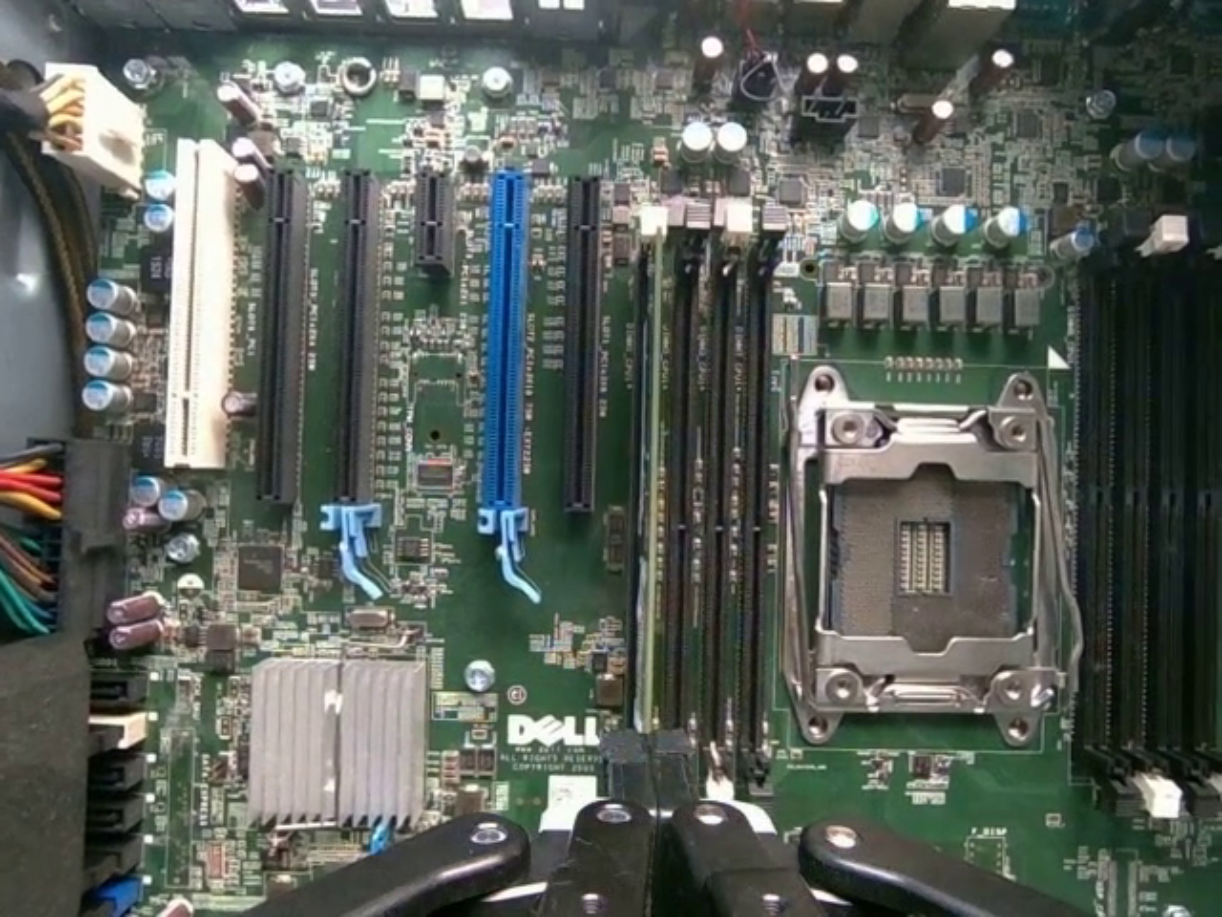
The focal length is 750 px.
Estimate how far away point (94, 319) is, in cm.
20.0
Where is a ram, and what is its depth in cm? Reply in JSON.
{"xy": [648, 480], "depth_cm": 19.3}
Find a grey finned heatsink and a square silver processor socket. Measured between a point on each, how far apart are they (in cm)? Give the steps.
Grey finned heatsink: pixel (340, 742), depth ≈ 20.0 cm
Square silver processor socket: pixel (930, 554), depth ≈ 20.8 cm
Difference in the image plane ≈ 16.8 cm
Depth difference = 20.8 − 20.0 = 0.8 cm
Straight-line distance = √(difference in the image plane² + depth difference²) = √(16.8² + 0.8²) = 16.8 cm
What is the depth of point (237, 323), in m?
0.209
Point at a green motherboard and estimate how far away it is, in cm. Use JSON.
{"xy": [461, 633], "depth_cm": 20.8}
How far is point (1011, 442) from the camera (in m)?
0.205
